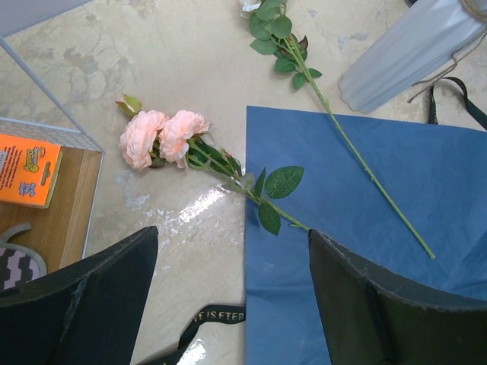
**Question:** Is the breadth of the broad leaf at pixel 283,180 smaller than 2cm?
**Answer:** nope

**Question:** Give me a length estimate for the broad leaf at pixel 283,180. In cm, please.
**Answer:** 5.0cm

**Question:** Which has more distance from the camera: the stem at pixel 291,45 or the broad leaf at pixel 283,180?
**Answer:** the stem

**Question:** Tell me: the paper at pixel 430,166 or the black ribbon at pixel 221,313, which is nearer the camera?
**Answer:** the black ribbon

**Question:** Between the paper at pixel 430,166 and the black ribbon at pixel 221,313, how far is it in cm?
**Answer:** 41.7cm

